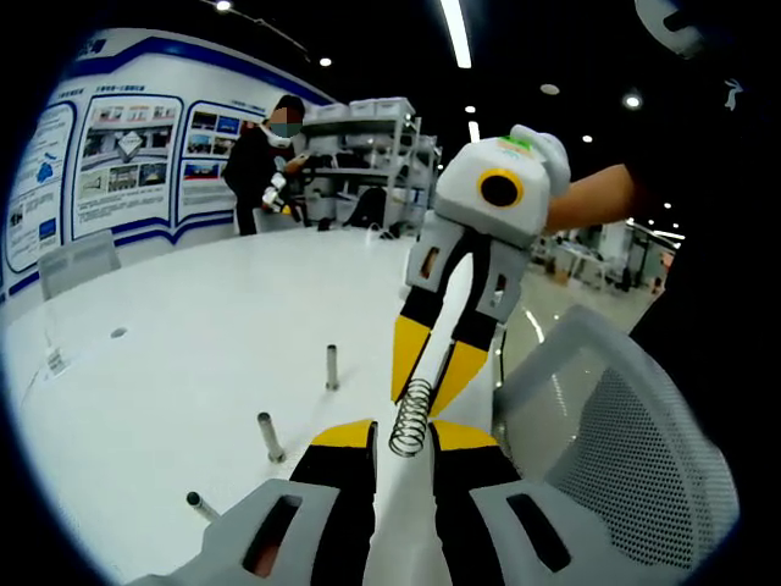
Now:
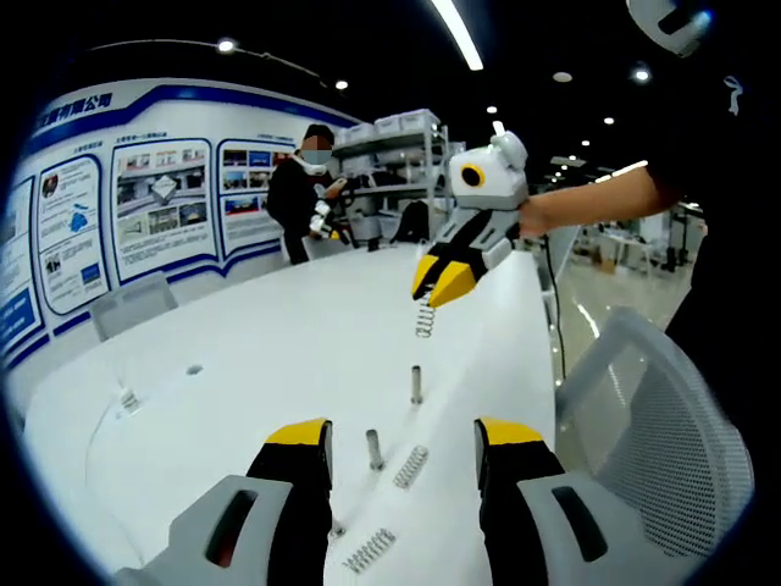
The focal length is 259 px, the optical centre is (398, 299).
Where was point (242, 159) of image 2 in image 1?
[211, 123]
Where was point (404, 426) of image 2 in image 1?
[314, 414]
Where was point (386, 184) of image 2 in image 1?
[348, 167]
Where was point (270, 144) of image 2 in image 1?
[241, 112]
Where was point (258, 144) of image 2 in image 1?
[229, 110]
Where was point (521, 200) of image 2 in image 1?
moved
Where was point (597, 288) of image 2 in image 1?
[547, 297]
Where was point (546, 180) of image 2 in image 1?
hidden
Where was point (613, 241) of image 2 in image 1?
[570, 254]
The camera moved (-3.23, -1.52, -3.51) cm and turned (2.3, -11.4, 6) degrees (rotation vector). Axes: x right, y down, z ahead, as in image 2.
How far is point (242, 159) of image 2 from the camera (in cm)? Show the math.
In image 1: (211, 123)
Lens distortion: too large to triangulate
Depth ≈ 184.6 cm
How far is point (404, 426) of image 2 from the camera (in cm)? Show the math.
In image 1: (314, 414)
Lens distortion: too large to triangulate
Depth ≈ 29.9 cm
